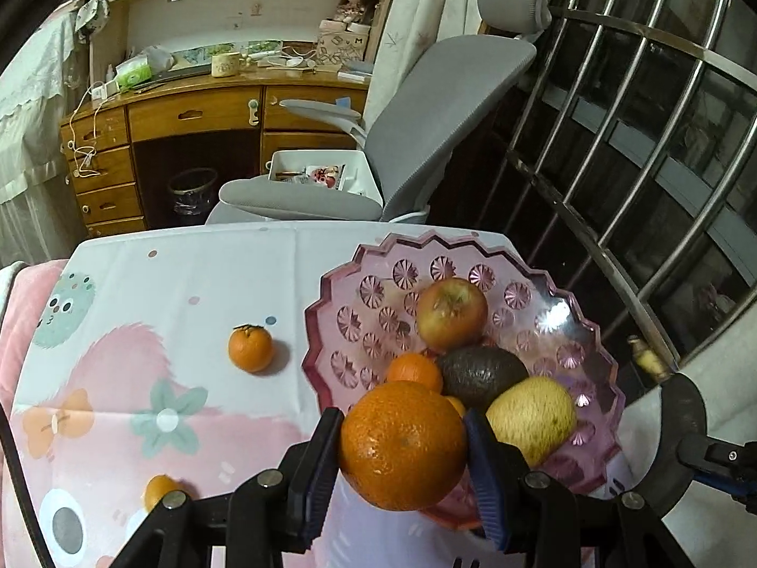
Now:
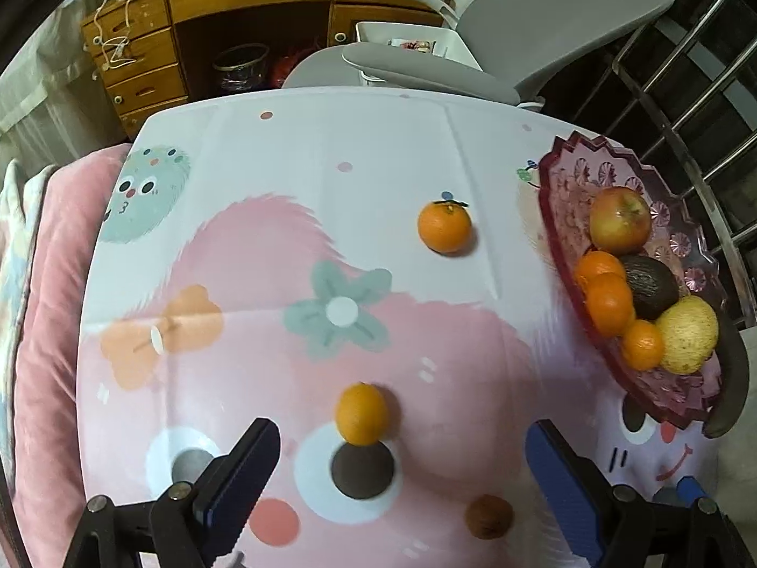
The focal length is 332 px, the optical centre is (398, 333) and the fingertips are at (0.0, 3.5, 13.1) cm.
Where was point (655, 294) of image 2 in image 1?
[488, 385]
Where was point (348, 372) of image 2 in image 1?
[164, 467]
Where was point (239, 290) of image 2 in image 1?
[107, 397]
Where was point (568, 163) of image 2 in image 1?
[379, 268]
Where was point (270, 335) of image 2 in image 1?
[120, 433]
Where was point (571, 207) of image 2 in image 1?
[390, 311]
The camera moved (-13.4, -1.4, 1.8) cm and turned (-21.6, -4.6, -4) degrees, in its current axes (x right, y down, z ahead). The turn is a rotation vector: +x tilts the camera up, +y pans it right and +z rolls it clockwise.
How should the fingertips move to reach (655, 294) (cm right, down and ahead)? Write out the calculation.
Match in image 1: (488, 385)
Lens distortion: too large to triangulate
Depth ≈ 22.4 cm
Right of the camera ≈ 22.4 cm
Down from the camera ≈ -3.4 cm
Offset = (right, down, depth) - fingertips = (22.4, -3.4, 22.4) - (0.0, 3.5, 13.1) = (22.4, -6.9, 9.3) cm
Between the fingers? no
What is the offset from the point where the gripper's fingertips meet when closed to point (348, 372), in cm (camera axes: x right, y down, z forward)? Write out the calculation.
Match in image 1: (164, 467)
Lens distortion: too large to triangulate
Depth ≈ 21.2 cm
Right of the camera = (x - centre x) * depth / focal length = (348 - 398) * 21.2 / 332 = -3.2 cm
Down from the camera = (y - centre y) * depth / focal length = (372 - 333) * 21.2 / 332 = 2.5 cm
Offset = (right, down, depth) - fingertips = (-3.2, 2.5, 21.2) - (0.0, 3.5, 13.1) = (-3.2, -1.0, 8.1) cm
Between the fingers? no
